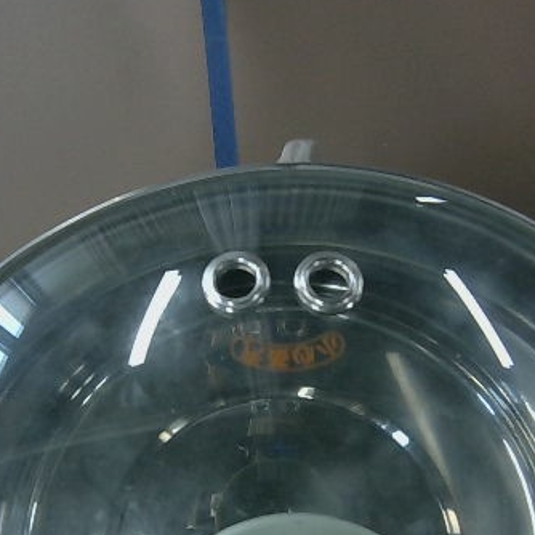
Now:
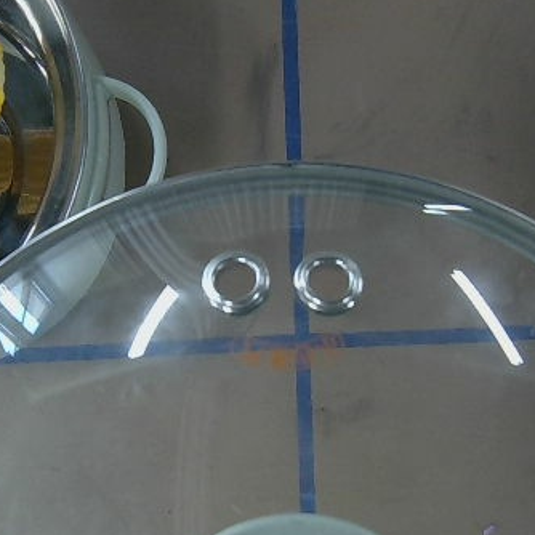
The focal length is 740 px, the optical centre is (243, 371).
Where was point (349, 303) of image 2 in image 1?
moved
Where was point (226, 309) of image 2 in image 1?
moved
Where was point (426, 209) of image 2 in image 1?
moved
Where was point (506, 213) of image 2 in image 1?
moved
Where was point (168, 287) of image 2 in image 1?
moved
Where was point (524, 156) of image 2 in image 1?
out of view
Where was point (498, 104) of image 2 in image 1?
out of view
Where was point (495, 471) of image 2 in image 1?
out of view
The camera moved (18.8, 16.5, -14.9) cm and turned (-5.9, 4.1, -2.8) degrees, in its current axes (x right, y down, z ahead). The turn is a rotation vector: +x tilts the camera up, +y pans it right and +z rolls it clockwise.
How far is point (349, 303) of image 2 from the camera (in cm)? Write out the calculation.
Match in image 1: it moved, so can't triangulate
Estimated depth ~ 22.8 cm
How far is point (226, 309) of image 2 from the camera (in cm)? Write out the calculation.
Match in image 1: it moved, so can't triangulate
Estimated depth ~ 23.3 cm
